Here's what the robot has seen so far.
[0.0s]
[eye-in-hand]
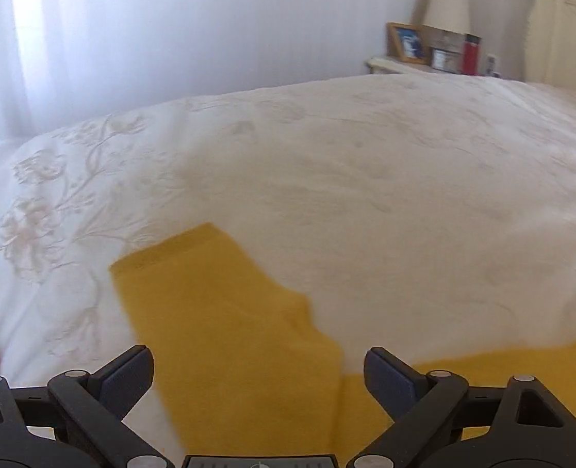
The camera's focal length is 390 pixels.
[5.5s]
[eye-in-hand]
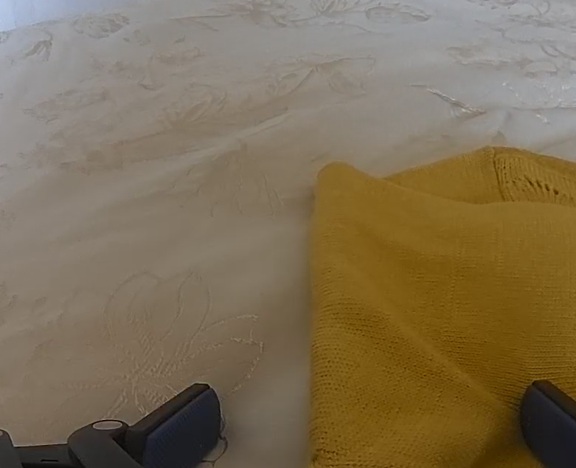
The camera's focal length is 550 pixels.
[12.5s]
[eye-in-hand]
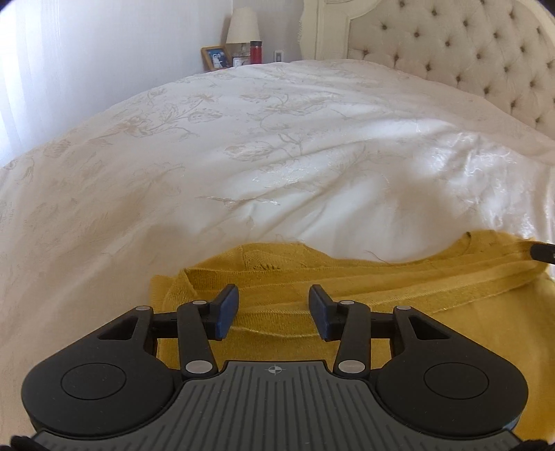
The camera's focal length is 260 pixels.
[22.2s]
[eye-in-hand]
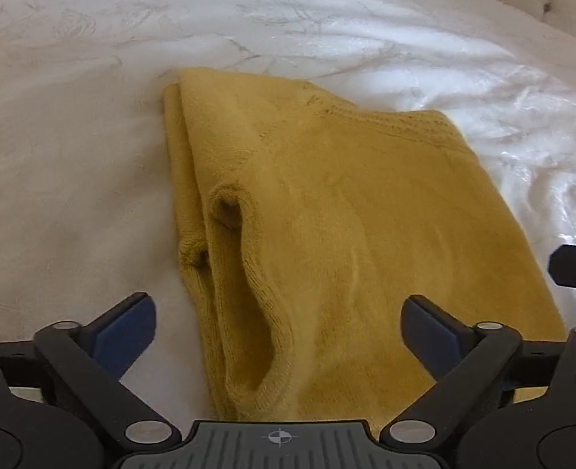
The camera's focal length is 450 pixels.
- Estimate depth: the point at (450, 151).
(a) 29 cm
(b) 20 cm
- a
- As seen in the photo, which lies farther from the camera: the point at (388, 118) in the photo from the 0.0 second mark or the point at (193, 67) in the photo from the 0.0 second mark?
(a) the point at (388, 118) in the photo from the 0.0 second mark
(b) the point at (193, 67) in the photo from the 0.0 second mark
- b
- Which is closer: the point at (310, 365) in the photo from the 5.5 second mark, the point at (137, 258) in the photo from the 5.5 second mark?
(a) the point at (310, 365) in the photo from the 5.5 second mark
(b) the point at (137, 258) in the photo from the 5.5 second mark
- a
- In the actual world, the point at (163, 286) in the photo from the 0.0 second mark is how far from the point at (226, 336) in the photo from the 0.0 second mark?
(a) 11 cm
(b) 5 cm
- b
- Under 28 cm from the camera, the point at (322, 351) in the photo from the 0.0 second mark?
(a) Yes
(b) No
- a
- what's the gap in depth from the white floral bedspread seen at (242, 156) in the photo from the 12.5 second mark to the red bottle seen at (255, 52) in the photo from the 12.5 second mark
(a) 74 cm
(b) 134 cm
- a
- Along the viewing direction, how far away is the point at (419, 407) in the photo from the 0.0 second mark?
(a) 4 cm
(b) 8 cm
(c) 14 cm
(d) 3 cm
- b
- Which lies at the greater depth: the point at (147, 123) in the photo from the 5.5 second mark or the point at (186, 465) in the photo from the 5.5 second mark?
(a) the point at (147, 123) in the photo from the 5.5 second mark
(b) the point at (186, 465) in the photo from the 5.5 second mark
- a
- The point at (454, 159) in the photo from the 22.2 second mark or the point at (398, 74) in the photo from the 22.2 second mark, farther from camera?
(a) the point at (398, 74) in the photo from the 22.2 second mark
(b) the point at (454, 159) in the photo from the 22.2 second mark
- a
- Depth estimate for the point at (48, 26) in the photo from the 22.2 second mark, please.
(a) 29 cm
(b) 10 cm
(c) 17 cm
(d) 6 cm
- a
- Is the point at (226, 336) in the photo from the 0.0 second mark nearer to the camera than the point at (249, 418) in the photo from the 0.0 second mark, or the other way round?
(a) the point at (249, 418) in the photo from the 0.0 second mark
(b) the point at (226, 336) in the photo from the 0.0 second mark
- a
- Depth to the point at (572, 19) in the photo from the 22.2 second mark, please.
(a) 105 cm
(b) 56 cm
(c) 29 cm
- a
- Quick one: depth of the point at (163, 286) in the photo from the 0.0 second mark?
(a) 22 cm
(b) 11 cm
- a
